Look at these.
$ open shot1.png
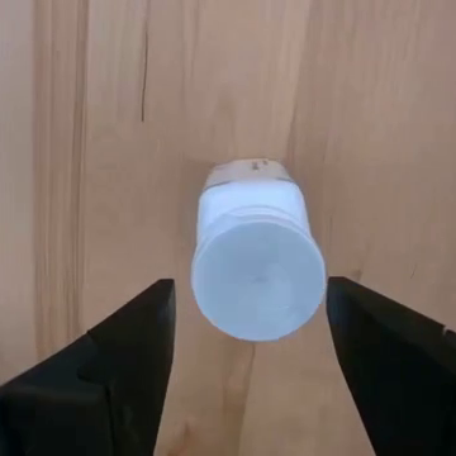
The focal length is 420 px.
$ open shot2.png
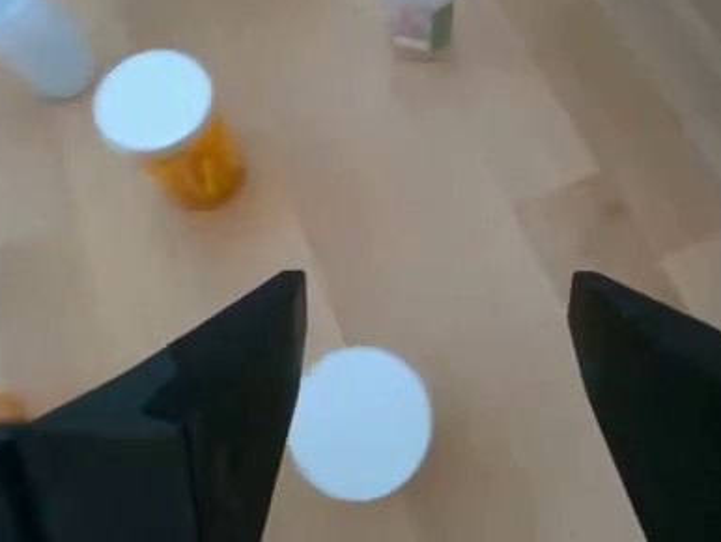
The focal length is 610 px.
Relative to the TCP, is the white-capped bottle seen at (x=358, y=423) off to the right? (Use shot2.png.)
No
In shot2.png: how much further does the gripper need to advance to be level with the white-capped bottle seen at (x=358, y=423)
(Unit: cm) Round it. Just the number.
5
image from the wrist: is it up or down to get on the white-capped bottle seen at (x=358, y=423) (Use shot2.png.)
down
